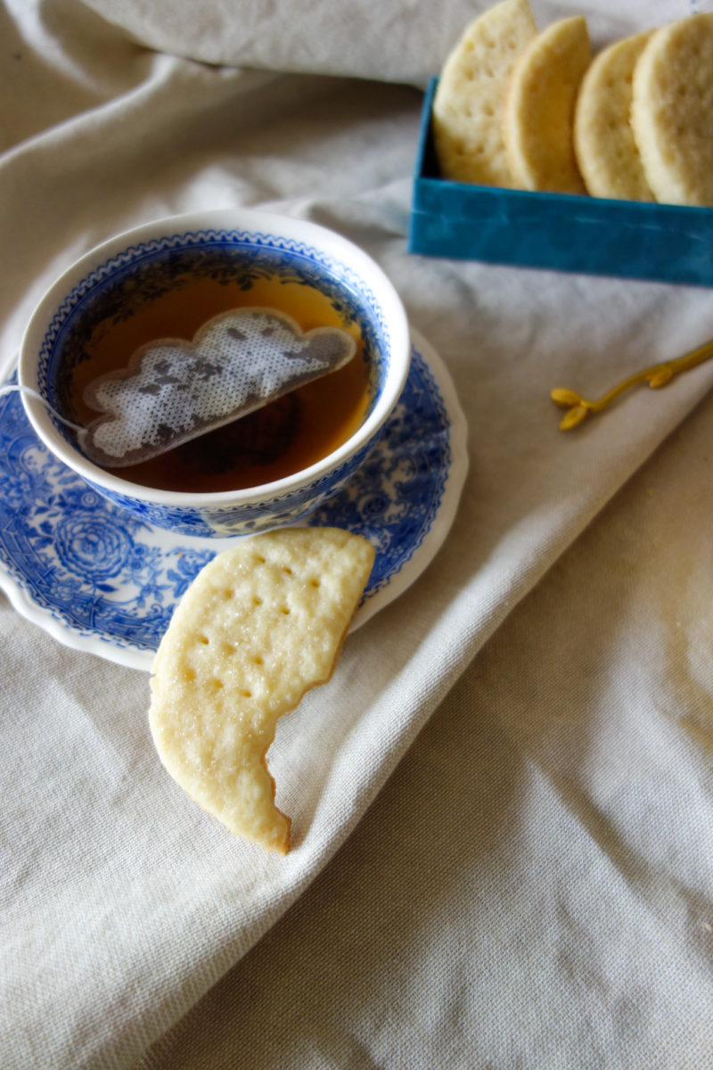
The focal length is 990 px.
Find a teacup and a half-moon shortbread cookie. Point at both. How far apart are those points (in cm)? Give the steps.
Teacup: at (176, 305), depth ≈ 27.8 cm
Half-moon shortbread cookie: at (251, 665), depth ≈ 22.6 cm
Difference across the image ≈ 9.8 cm
Depth difference = 27.8 − 22.6 = 5.2 cm
Distance = √(difference across the image² + depth difference²) = √(9.8² + 5.2²) = 11.1 cm
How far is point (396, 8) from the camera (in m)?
0.32
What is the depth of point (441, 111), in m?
0.30
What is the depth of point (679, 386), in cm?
29.7
